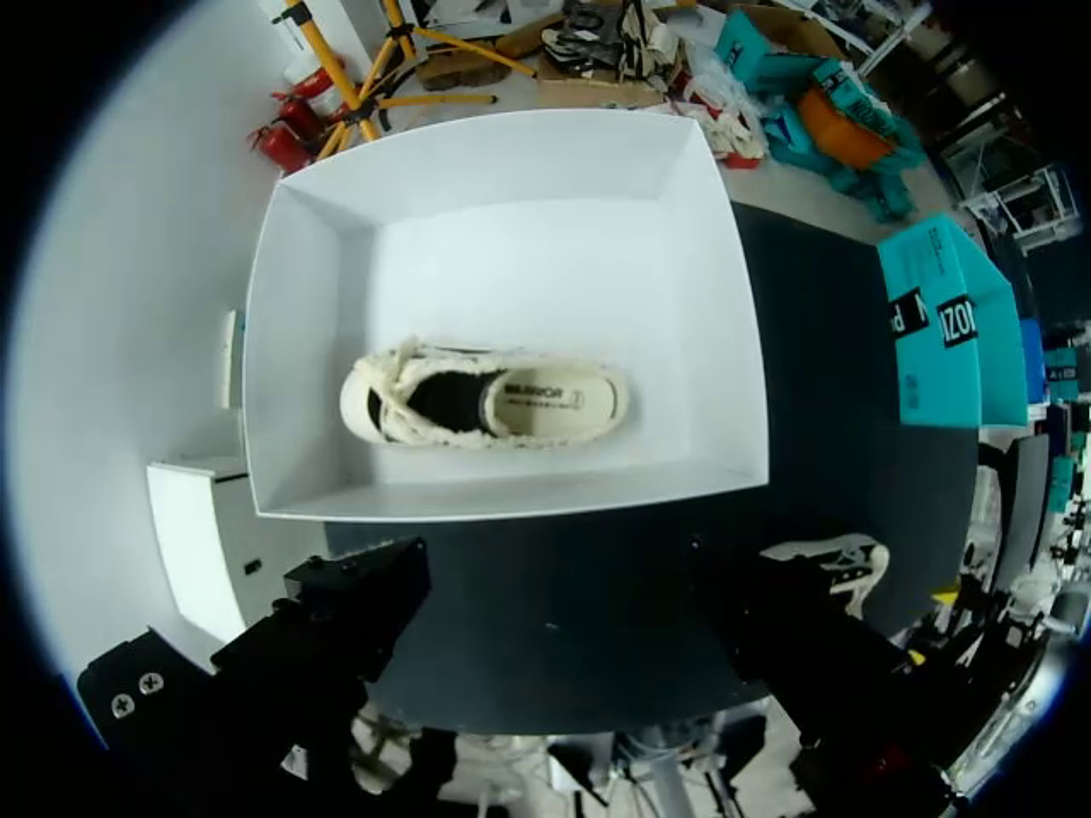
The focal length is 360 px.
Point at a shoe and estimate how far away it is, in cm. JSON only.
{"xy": [415, 392], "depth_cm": 28.4}
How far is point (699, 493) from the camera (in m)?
0.209
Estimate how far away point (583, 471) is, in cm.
34.1
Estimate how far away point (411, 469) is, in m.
0.335
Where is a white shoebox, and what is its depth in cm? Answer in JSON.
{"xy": [573, 234], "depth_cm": 33.9}
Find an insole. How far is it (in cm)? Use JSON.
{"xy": [551, 401], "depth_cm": 31.7}
